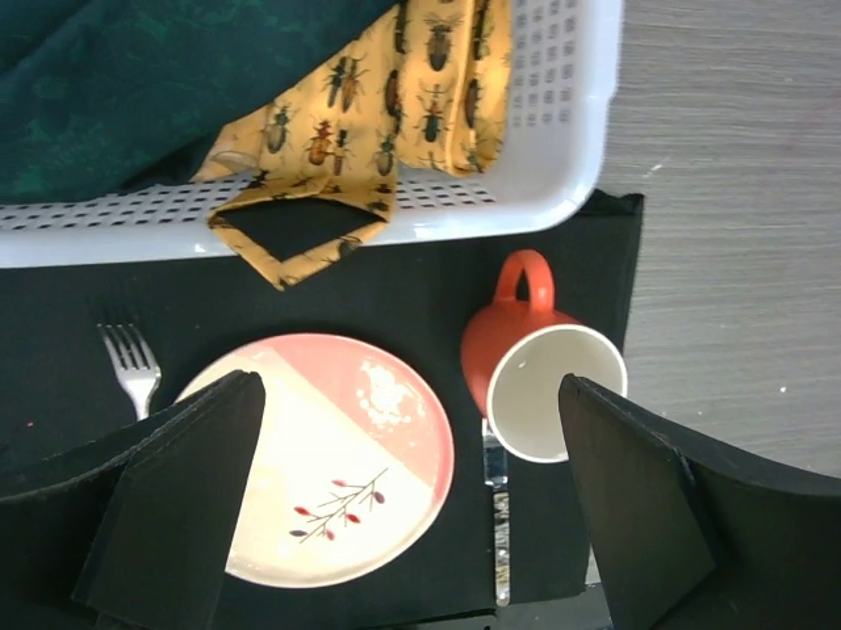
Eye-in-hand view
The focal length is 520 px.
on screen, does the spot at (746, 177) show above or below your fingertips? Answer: above
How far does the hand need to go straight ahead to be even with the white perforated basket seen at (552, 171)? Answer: 14.4 cm
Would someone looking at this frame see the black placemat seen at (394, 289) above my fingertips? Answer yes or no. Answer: yes
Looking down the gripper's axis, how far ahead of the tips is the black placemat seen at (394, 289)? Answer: 16.1 cm
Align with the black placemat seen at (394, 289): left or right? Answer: left
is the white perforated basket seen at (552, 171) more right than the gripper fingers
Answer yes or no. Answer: yes
